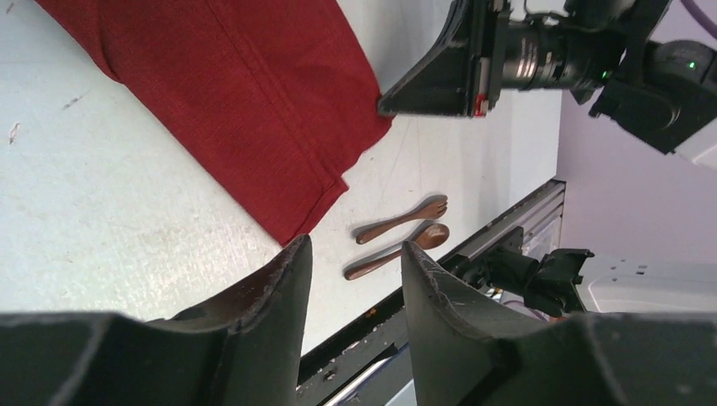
Query: Depth to pixel x=155, y=227, please.
Result: Approximately 24.2 cm.
Query: Please give distance of pixel x=512, y=211 from pixel x=630, y=341.
Result: Approximately 65.0 cm.
Query: How far does pixel x=697, y=381 lie from the point of view of this shot?
Result: Approximately 3.0 cm.
Query: Depth estimate for pixel x=522, y=304, please.
Result: Approximately 60.2 cm.
Query: Next, the distance between pixel x=155, y=227 and pixel x=697, y=381.
Result: Approximately 26.9 cm.
Query: Please report the distance between the lens and pixel x=643, y=227.
Result: Approximately 69.5 cm.
Query: I need to know which of pixel x=512, y=211 and pixel x=630, y=341 is farther from the camera.
Result: Pixel x=512, y=211.
Query: distance camera pixel x=17, y=256
Result: Approximately 19.7 cm.
